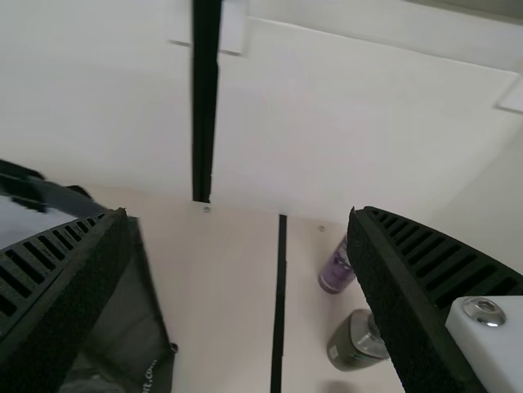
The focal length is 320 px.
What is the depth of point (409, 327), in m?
0.070
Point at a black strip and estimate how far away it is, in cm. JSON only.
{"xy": [206, 40], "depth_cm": 42.5}
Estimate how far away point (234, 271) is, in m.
0.621
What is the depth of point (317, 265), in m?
0.659
